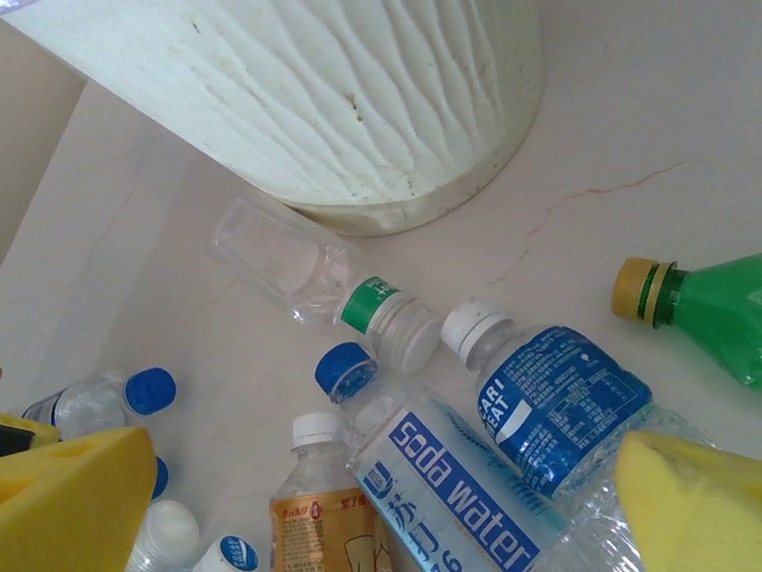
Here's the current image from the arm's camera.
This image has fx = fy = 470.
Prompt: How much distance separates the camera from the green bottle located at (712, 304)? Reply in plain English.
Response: Estimated at 187 millimeters.

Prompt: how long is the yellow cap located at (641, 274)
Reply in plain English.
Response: Best guess, 29 millimeters.

